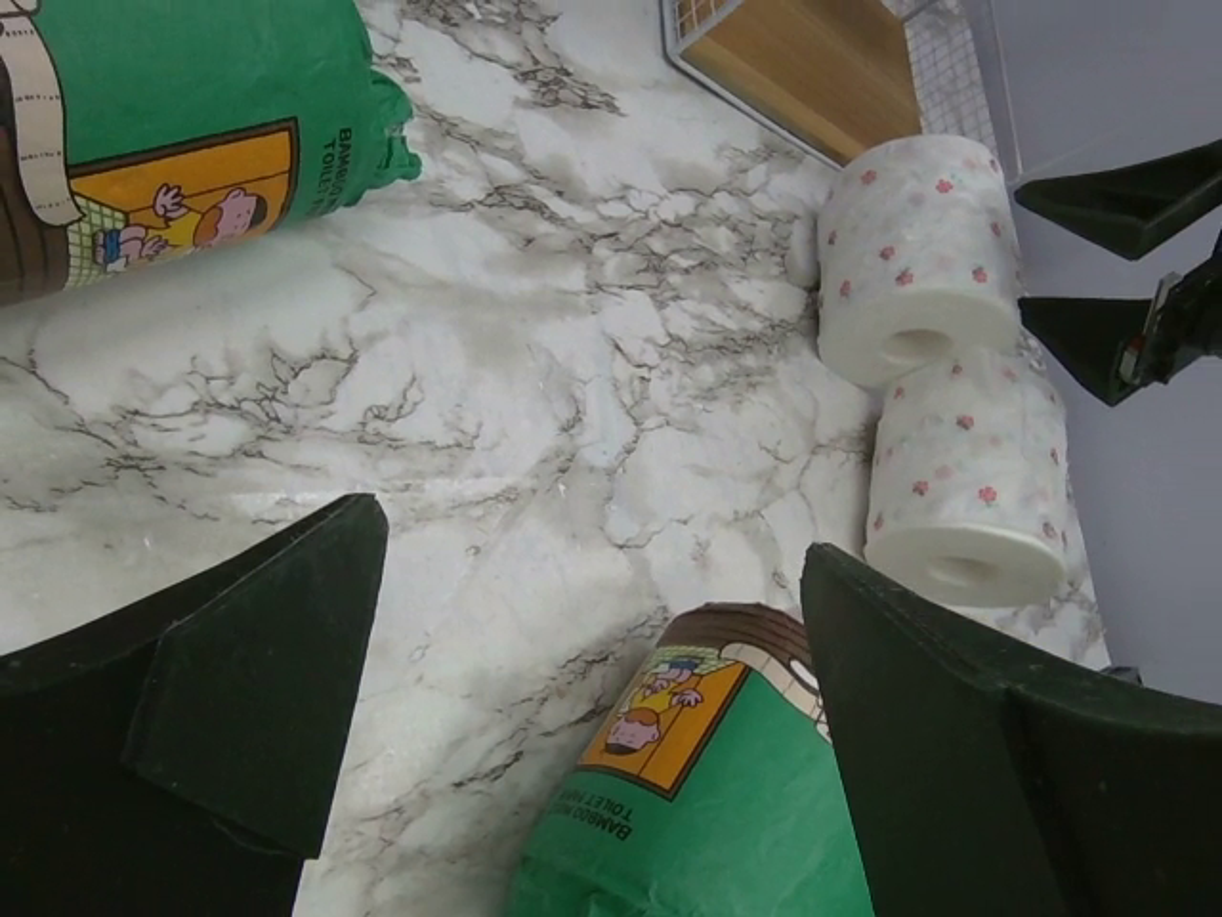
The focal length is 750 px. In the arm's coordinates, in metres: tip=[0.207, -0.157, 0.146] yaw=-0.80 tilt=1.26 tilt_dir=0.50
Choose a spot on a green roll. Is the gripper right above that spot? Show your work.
Green roll: at (701, 807)
Spot straight below the gripper: (336, 614)
Gap right in the picture ~ 0.088 m
Gap up in the picture ~ -0.059 m
Picture right, in the arm's axes = (cos(yaw), sin(yaw)) = (cos(-0.80), sin(-0.80)) = (0.697, -0.717)
Picture up, in the arm's axes = (-sin(yaw), cos(yaw)) = (0.717, 0.697)
Move = gap right * picture right + gap up * picture up = 0.088 * (0.697, -0.717) + (-0.059) * (0.717, 0.697) = (0.019, -0.104) m
Target = tip + move = (0.207, -0.157) + (0.019, -0.104) = (0.226, -0.261) m
Length of the move = sqrt(0.019**2 + (-0.104)**2) = 0.106 m
Lined up (within 0.02 m)? 0.106 >= 0.02, so no
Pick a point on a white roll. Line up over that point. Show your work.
White roll: at (919, 249)
Spot straight below the gripper: (336, 614)
Gap right in the picture ~ 0.269 m
Gap up in the picture ~ 0.207 m
Picture right, in the arm's axes = (cos(yaw), sin(yaw)) = (cos(-0.80), sin(-0.80)) = (0.697, -0.717)
Picture up, in the arm's axes = (-sin(yaw), cos(yaw)) = (0.717, 0.697)
Move = gap right * picture right + gap up * picture up = 0.269 * (0.697, -0.717) + 0.207 * (0.717, 0.697) = (0.336, -0.049) m
Target = tip + move = (0.207, -0.157) + (0.336, -0.049) = (0.543, -0.206) m
Length of the move = sqrt(0.336**2 + (-0.049)**2) = 0.340 m
Already lined up (within 0.02 m)? 0.340 >= 0.02, so no
